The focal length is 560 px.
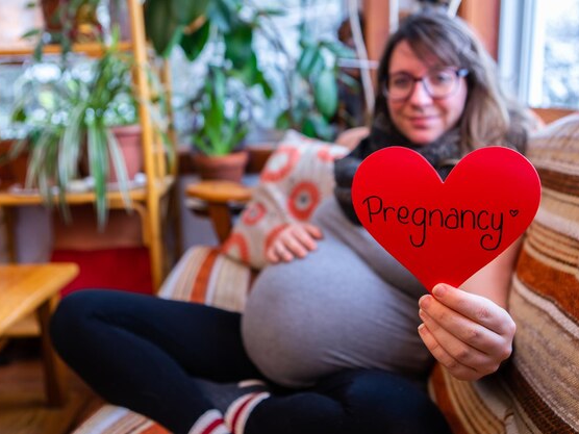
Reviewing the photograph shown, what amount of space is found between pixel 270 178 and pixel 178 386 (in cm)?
81

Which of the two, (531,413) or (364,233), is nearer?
(531,413)

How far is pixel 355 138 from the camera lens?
5.45 feet

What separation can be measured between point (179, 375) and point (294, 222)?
0.63 m

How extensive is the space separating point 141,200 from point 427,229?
1.47 meters

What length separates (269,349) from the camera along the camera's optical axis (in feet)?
3.38

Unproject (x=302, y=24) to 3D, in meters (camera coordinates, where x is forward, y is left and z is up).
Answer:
(2.07, -0.05, 0.71)

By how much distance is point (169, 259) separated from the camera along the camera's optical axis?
97.3 inches

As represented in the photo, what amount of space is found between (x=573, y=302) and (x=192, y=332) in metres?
0.73

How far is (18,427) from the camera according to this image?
1627mm

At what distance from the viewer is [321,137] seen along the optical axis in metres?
2.18

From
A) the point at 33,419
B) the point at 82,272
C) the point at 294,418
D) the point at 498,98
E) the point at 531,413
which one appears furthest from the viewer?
the point at 82,272

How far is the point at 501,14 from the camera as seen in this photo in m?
1.64

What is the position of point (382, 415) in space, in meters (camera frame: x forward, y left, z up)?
(0.81, -0.13, -0.29)

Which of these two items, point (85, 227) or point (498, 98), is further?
point (85, 227)

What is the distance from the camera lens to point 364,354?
999 millimetres

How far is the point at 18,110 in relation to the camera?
6.03 feet

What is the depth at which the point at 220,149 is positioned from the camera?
2.15 metres

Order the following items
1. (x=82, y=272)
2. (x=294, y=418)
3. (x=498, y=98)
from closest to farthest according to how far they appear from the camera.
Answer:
1. (x=294, y=418)
2. (x=498, y=98)
3. (x=82, y=272)

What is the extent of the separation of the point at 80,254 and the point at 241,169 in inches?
26.2

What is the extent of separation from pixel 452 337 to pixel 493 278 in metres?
0.37

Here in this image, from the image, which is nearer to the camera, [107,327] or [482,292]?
[482,292]

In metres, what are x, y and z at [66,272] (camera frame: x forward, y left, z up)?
(1.48, 0.58, -0.14)
